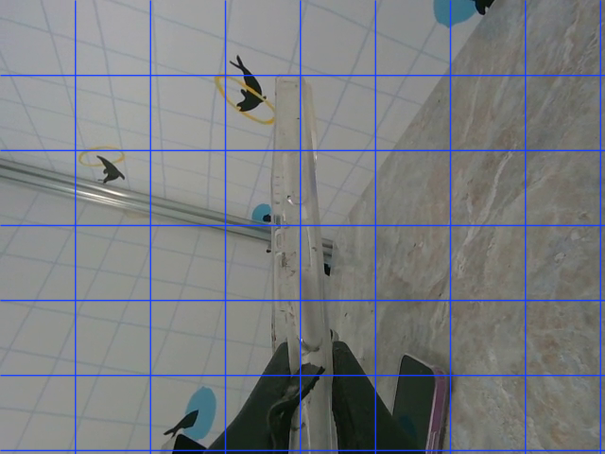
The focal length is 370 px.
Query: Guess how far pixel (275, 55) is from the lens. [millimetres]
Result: The z-distance from the camera to pixel (275, 55) is 490 millimetres.
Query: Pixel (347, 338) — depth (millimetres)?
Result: Pixel (347, 338) has a depth from the camera of 567 millimetres.
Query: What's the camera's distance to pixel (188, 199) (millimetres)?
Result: From where the picture was taken, pixel (188, 199) is about 785 millimetres away.
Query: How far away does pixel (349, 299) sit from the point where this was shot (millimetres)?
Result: From the viewpoint of this photo, pixel (349, 299) is 609 millimetres away.
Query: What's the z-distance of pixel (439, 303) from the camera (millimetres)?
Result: Along the camera's viewing axis, pixel (439, 303) is 349 millimetres out.
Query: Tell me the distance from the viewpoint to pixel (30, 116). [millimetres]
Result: Relative to the camera, pixel (30, 116) sits at a depth of 629 millimetres.
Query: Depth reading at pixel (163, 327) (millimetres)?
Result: In this image, the depth of pixel (163, 327) is roughly 687 millimetres.
